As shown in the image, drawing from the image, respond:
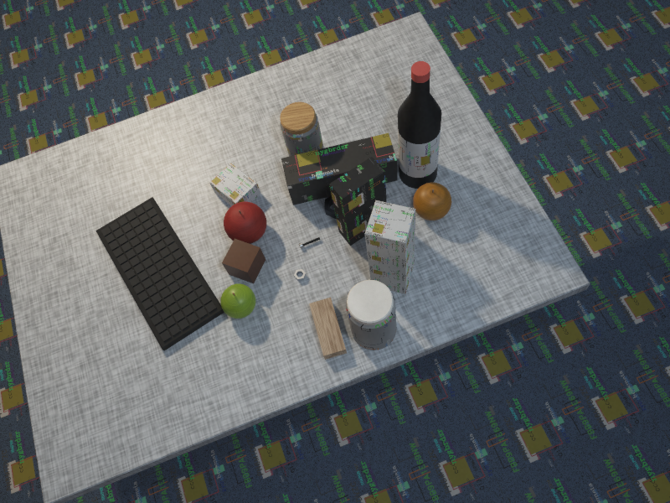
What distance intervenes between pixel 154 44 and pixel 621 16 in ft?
6.001

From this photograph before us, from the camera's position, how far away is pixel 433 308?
1.162m

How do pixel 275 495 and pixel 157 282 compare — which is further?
pixel 275 495

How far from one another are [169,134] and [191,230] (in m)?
0.248

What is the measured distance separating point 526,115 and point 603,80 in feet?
1.046

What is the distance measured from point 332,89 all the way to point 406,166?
30.0 centimetres

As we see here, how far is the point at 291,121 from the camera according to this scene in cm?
121.0

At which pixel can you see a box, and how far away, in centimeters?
(234, 186), 127.1 centimeters

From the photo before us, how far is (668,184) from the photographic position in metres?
2.128

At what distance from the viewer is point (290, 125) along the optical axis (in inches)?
47.52

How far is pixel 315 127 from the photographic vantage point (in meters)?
1.222

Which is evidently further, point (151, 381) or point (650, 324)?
point (650, 324)

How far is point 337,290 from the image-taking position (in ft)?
3.925

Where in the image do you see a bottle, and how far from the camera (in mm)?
(419, 131), 1106 mm

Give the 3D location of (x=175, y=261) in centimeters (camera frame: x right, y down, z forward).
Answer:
(-30.5, 2.0, 123.7)

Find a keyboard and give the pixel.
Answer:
[159,273]

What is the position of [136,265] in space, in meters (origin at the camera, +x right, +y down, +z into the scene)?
(-0.383, 0.027, 1.246)

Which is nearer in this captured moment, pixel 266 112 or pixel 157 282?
pixel 157 282

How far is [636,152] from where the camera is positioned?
219.2cm

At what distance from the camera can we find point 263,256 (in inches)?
48.05
